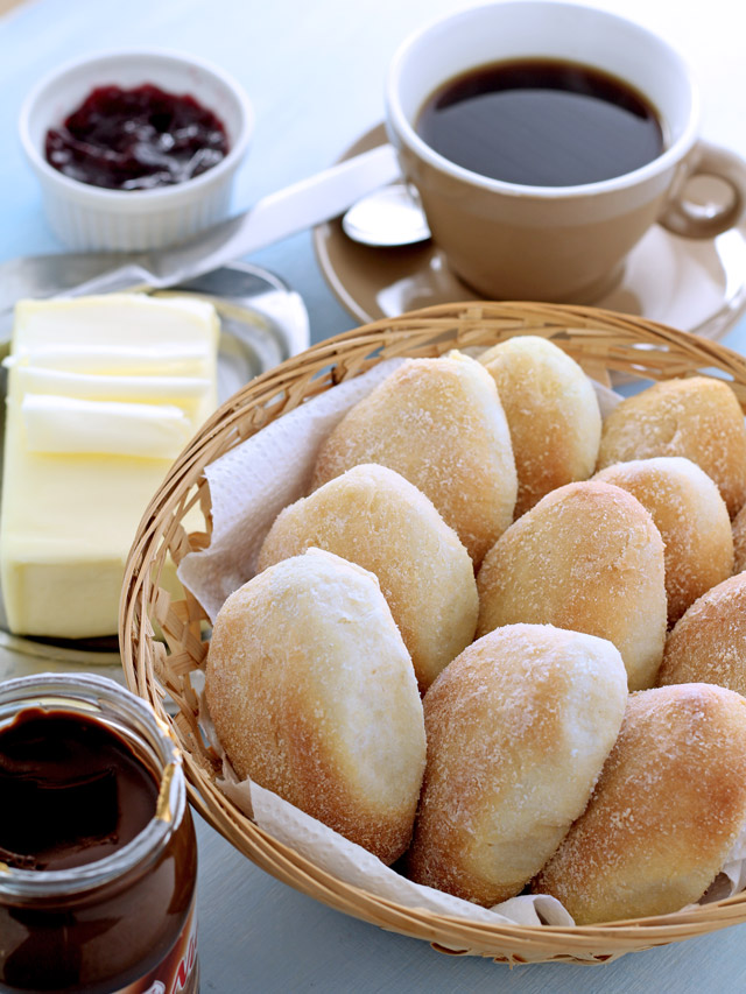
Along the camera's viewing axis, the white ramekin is 59.1cm out.
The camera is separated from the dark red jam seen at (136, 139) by 60.6cm.
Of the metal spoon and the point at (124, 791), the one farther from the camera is the metal spoon.
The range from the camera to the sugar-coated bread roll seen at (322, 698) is 41.3cm.
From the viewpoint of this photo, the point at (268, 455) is 48.8cm away.
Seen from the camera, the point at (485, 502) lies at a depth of 47.0cm.
